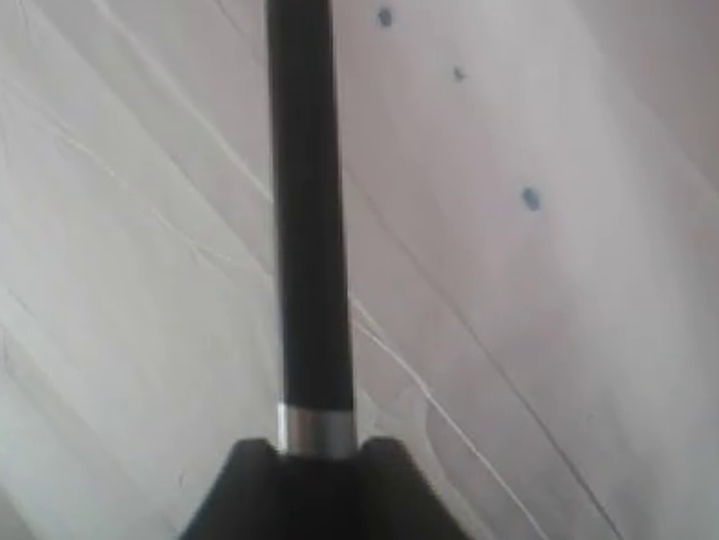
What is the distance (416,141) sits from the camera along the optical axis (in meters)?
0.413

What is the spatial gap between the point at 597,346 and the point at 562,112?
4.44 inches

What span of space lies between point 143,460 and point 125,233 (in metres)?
0.236

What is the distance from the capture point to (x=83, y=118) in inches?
21.30

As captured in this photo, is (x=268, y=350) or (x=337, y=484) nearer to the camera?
(x=337, y=484)

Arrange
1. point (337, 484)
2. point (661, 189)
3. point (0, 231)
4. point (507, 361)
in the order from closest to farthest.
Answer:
point (337, 484) < point (661, 189) < point (507, 361) < point (0, 231)

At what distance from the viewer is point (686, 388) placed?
39.7 centimetres

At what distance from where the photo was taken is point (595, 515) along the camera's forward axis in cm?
47.3

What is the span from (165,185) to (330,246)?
43.6 centimetres

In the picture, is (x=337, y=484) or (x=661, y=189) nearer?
(x=337, y=484)

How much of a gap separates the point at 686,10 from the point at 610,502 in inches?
9.93

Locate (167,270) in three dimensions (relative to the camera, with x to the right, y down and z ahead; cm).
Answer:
(-12.4, 0.0, 57.4)

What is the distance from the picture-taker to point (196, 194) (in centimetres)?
51.9

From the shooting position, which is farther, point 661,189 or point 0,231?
point 0,231

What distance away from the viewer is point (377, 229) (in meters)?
0.456

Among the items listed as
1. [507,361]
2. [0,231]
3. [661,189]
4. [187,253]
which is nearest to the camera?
[661,189]

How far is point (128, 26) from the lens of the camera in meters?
0.477

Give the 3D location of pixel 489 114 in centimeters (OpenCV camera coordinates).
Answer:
(5.4, -6.5, 38.3)

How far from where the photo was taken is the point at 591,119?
0.358 m

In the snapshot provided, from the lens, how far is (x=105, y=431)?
742 millimetres

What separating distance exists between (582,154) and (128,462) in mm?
516

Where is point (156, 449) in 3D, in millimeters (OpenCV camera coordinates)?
(-161, 143, 708)

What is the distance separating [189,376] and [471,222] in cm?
28.4
